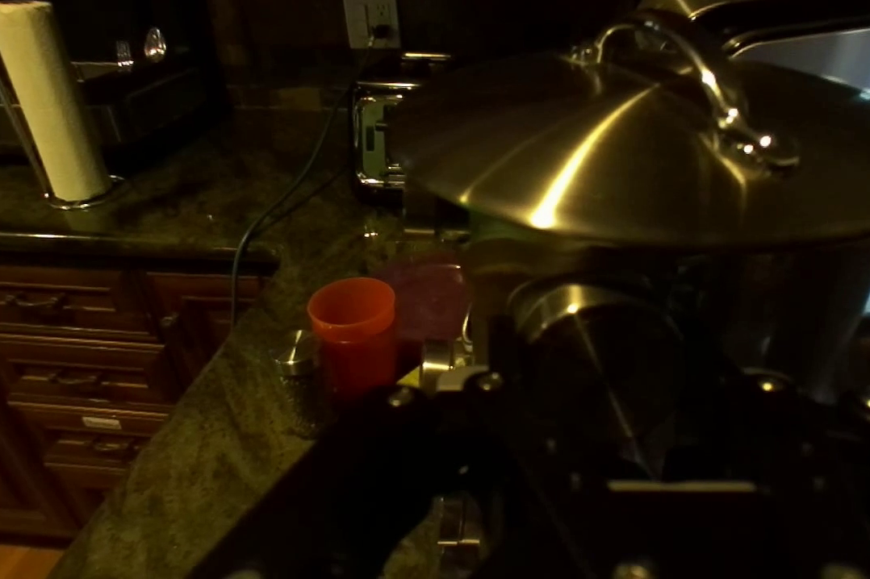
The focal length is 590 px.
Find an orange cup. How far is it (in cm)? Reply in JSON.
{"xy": [352, 303], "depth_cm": 54.4}
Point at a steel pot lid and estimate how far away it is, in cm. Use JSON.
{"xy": [578, 146], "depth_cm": 16.6}
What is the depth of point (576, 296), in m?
0.148
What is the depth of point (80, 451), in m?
1.167
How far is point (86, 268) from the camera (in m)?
0.907
